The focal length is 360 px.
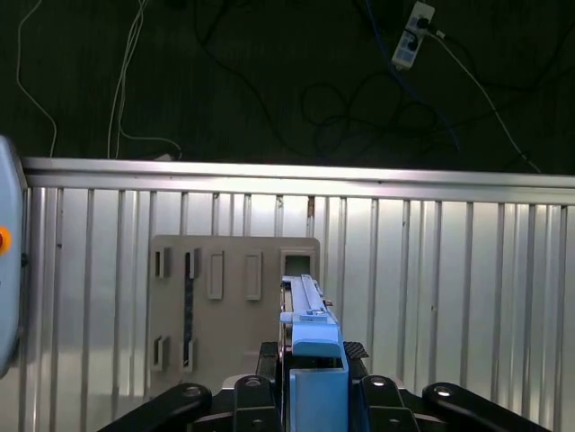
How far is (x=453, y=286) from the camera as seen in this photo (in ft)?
1.464

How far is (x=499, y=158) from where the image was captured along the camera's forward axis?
1.279m

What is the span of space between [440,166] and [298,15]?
75.2 centimetres

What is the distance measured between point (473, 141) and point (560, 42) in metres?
0.484

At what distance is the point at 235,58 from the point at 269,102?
0.202 meters

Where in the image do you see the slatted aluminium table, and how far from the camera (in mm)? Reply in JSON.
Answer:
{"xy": [450, 269], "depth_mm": 446}

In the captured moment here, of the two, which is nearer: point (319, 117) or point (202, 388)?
point (202, 388)

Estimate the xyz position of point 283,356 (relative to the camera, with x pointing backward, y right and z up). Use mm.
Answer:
(-140, -1, -53)

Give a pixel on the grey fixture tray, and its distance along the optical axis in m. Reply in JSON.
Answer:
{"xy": [234, 269], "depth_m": 0.437}

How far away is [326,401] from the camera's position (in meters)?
0.126

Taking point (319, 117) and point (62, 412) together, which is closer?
point (62, 412)

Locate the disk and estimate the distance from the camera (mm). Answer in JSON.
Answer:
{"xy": [309, 328], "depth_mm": 140}

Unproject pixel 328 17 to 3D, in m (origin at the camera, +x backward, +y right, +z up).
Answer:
(-1.282, 0.154, 0.738)

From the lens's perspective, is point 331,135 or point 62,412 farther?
point 331,135

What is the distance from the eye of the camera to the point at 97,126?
1296 mm

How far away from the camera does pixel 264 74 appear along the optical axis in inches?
50.64

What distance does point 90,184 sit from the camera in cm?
44.9

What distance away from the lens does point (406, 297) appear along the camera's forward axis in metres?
0.447

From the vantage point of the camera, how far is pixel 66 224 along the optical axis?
44.9 cm

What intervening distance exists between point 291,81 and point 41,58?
0.934 m
